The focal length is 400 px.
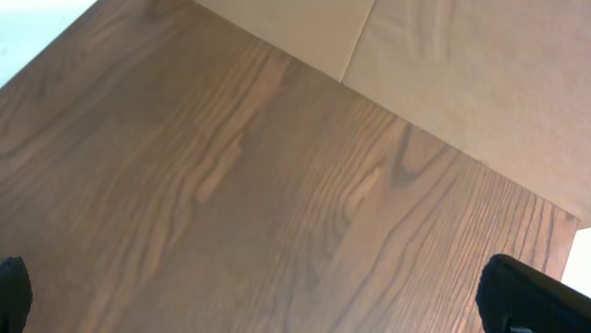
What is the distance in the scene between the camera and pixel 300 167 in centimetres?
55.9

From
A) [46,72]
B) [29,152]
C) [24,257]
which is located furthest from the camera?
[46,72]

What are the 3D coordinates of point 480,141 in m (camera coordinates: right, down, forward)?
(0.250, -0.034, 0.554)

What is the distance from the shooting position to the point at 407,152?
23.06 inches

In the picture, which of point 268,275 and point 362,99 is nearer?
point 268,275

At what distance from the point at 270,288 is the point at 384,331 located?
148mm

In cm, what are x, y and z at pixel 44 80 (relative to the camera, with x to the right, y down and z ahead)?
(-38.0, -12.9, 56.0)

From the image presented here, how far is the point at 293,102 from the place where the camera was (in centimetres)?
59.2

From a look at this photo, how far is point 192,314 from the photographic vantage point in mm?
476

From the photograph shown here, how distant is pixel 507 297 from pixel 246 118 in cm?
50.5

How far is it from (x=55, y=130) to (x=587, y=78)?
640 millimetres

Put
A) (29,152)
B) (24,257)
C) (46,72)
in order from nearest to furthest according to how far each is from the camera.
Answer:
(24,257) → (29,152) → (46,72)

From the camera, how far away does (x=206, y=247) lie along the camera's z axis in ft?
1.659

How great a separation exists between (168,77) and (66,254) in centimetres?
28.7

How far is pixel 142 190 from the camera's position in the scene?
1.708ft

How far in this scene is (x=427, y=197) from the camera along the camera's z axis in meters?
0.567

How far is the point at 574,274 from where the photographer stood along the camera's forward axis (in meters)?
0.579

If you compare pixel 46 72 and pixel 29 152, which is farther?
pixel 46 72

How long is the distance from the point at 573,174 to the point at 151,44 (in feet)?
2.015

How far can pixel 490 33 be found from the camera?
40.7 centimetres

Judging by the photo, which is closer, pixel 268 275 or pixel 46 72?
pixel 268 275

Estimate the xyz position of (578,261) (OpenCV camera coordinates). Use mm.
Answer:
(392, 132, 587)

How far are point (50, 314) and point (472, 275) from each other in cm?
53.1
